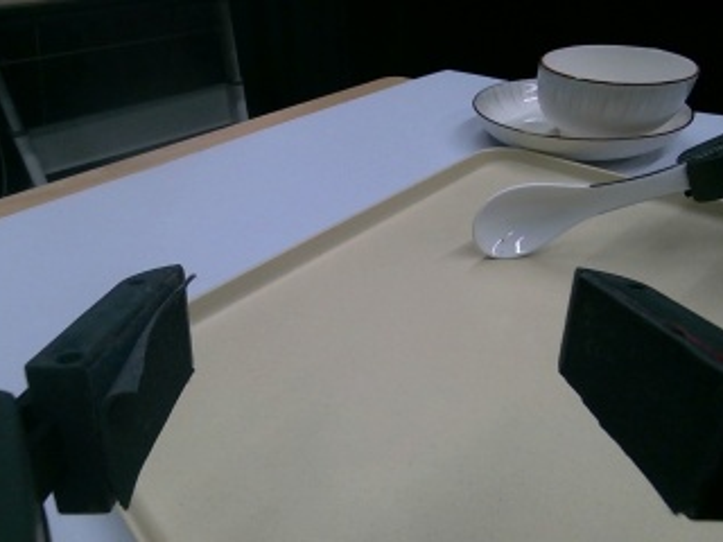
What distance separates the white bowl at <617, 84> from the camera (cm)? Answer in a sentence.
The camera is separated from the white bowl at <617, 84> by 36.4 cm.

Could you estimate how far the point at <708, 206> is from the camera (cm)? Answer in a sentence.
The distance between the lens and the point at <708, 206> is 33.9 cm.

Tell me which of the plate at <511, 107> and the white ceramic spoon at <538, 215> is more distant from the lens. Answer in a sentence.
Comparing the plate at <511, 107> with the white ceramic spoon at <538, 215>, the object at greater depth is the plate.

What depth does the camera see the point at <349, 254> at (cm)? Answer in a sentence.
Relative to the camera, the point at <349, 254> sits at a depth of 31.5 cm.

